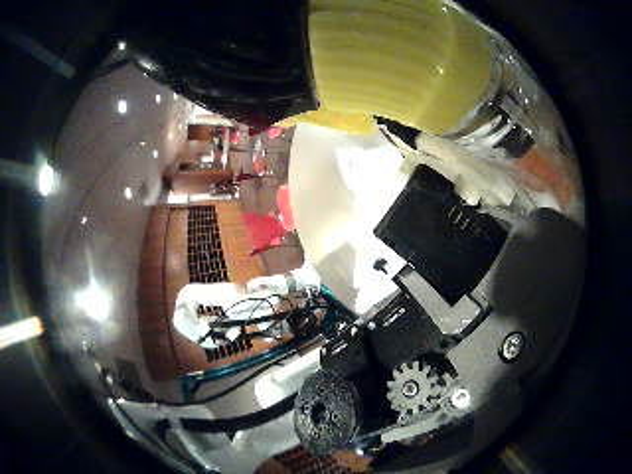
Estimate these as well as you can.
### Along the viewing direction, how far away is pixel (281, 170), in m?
Roughly 2.111 meters

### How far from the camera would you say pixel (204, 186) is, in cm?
Roughly 408.4 centimeters

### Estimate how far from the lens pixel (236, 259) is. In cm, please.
Roughly 319.1 centimeters

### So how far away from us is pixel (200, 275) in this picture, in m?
Roughly 2.596 meters

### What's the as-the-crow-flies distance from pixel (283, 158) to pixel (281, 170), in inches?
Roughly 7.0 inches

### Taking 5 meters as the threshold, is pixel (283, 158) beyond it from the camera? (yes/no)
No

